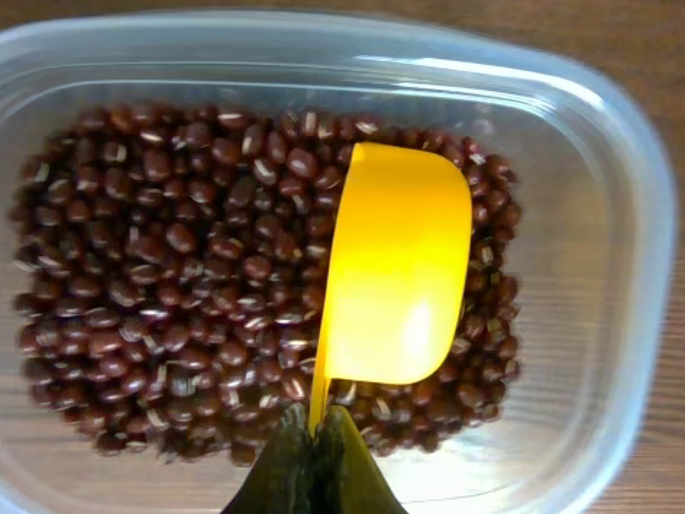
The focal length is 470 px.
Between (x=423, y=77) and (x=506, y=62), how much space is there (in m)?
0.029

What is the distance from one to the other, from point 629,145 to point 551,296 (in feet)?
0.204

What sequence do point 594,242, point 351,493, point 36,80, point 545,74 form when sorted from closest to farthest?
1. point 351,493
2. point 36,80
3. point 545,74
4. point 594,242

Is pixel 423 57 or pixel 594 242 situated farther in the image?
pixel 594 242

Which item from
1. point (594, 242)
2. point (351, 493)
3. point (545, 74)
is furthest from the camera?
point (594, 242)

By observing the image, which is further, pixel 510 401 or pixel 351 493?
pixel 510 401

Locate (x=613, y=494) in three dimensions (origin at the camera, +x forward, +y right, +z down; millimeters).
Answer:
(211, 119, 105)

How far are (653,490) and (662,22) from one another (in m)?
0.195

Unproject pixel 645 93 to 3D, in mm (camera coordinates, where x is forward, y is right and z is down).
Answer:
(178, 112, -61)

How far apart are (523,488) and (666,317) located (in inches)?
3.65

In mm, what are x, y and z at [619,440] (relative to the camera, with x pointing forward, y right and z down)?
(203, 117, 78)

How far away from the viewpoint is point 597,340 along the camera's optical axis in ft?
0.640

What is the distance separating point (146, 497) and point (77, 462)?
0.030 m

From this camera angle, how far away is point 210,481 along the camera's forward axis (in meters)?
0.183

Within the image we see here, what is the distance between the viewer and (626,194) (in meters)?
0.181

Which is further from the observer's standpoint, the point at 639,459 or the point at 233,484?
the point at 639,459

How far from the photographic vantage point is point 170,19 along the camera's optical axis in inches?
5.58

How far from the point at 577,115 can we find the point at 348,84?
8.4 centimetres

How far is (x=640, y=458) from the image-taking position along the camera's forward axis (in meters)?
0.209

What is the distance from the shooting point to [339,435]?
0.077 metres

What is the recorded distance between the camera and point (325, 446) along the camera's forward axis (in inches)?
3.06

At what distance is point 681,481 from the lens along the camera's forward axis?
215 millimetres

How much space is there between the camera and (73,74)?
14.3 centimetres
